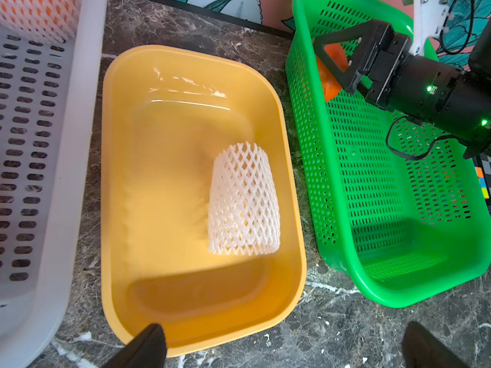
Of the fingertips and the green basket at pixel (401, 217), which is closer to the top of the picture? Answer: the green basket at pixel (401, 217)
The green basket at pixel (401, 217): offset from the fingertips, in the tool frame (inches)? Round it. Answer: right: 8 inches, down: 5 inches, forward: 11 inches
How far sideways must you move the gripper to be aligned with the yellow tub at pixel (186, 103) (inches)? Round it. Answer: left: 4 inches
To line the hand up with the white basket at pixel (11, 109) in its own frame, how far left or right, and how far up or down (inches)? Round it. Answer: left: 9 inches, up: 2 inches
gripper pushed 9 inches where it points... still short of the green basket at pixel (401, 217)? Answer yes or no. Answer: yes
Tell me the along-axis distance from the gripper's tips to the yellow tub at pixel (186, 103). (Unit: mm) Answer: about 242 millimetres
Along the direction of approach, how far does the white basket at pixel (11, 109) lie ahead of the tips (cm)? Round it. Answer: about 16 centimetres
